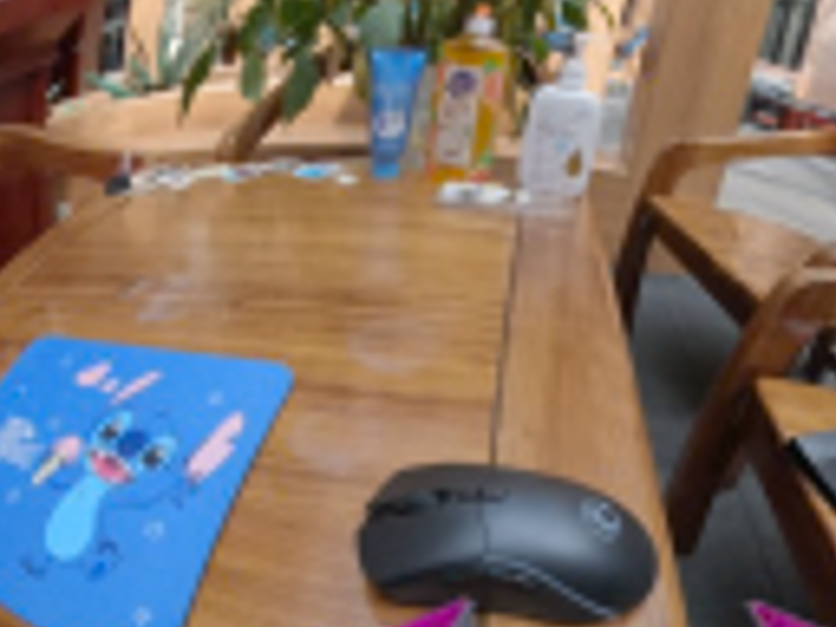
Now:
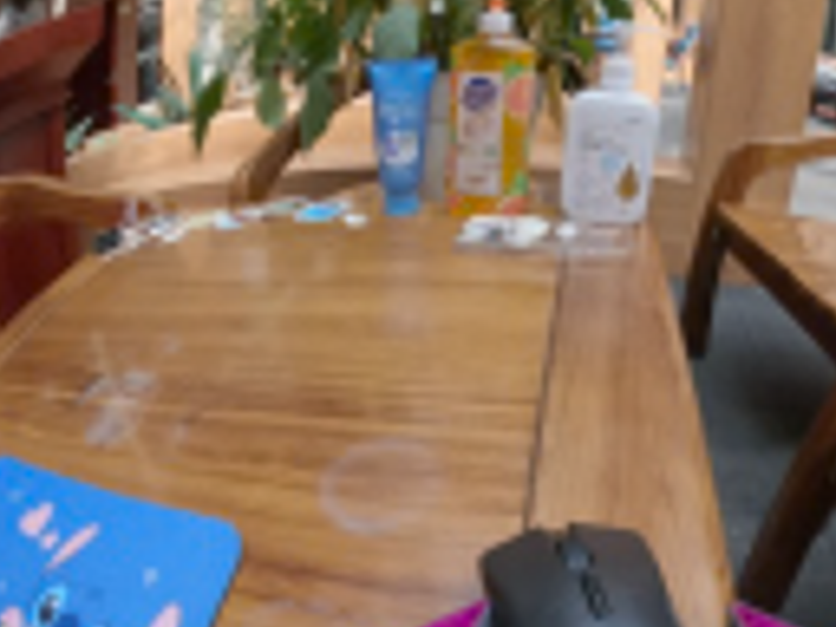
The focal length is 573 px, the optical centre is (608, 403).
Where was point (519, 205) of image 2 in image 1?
[485, 175]
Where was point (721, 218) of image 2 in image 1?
[651, 207]
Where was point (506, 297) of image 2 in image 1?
[477, 239]
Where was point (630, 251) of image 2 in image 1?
[574, 215]
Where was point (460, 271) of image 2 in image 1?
[437, 219]
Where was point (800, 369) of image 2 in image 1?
[717, 345]
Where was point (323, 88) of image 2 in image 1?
[308, 67]
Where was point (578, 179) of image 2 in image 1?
[534, 157]
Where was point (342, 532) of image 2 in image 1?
[369, 371]
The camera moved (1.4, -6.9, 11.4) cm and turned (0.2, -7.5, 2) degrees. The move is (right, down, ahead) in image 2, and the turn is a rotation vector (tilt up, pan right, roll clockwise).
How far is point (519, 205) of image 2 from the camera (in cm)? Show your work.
Match in image 1: (485, 175)
Lens distortion: too large to triangulate
Depth: about 52.5 cm
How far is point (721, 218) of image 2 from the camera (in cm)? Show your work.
Match in image 1: (651, 207)
Lens distortion: too large to triangulate
Depth: about 113.8 cm
